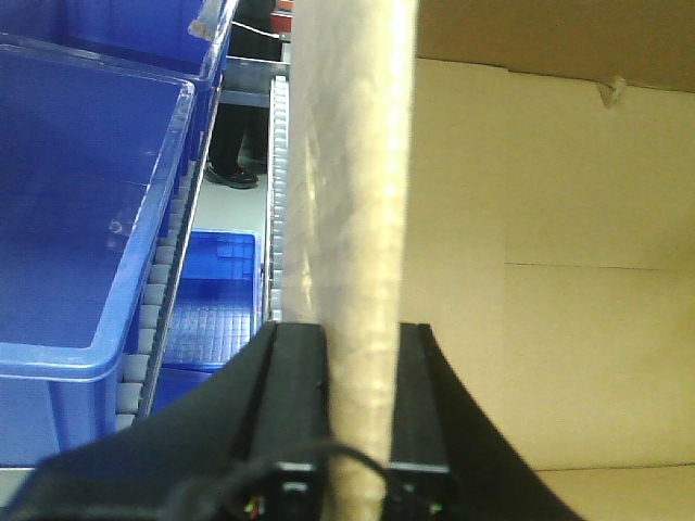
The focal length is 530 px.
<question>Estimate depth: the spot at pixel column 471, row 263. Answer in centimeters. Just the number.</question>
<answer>33.5</answer>
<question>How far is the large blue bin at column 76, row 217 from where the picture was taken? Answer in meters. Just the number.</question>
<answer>0.704</answer>
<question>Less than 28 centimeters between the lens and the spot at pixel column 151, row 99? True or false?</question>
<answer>False</answer>
